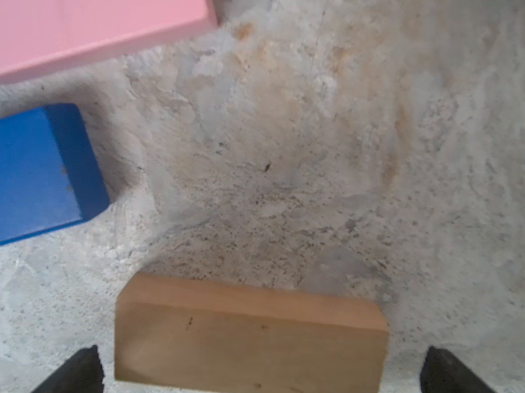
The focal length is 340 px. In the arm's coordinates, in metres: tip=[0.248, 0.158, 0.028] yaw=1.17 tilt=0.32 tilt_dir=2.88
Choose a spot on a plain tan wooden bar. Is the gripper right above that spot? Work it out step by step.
Plain tan wooden bar: pixel (203, 335)
Where the gripper would land: (256, 364)
Offset right in the image: about -0.014 m
Offset up in the image: about 0.008 m
Image right, in the arm's axes = (cos(yaw), sin(yaw)) = (cos(1.17), sin(1.17)) = (0.390, 0.921)
Image up, in the arm's axes = (-sin(yaw), cos(yaw)) = (-0.921, 0.390)
Move = offset right * image right + offset up * image up = -0.014 * (0.390, 0.921) + 0.008 * (-0.921, 0.390) = (-0.013, -0.010) m
New position = tip + move = (0.248, 0.158) + (-0.013, -0.010) = (0.235, 0.148) m
Length of the move = sqrt((-0.013)^2 + (-0.010)^2) = 0.016 m
Lined up (within 0.02 m)? 0.016 < 0.02, so yes
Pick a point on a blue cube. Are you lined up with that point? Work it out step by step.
Blue cube: pixel (22, 165)
Where the gripper would land: (256, 364)
Offset right in the image: about -0.058 m
Offset up in the image: about 0.053 m
Image right, in the arm's axes = (cos(yaw), sin(yaw)) = (cos(1.17), sin(1.17)) = (0.390, 0.921)
Image up, in the arm's axes = (-sin(yaw), cos(yaw)) = (-0.921, 0.390)
Move = offset right * image right + offset up * image up = -0.058 * (0.390, 0.921) + 0.053 * (-0.921, 0.390) = (-0.071, -0.033) m
New position = tip + move = (0.248, 0.158) + (-0.071, -0.033) = (0.177, 0.125) m
Length of the move = sqrt((-0.071)^2 + (-0.033)^2) = 0.078 m
Lined up (within 0.02 m)? 0.078 >= 0.02, so no
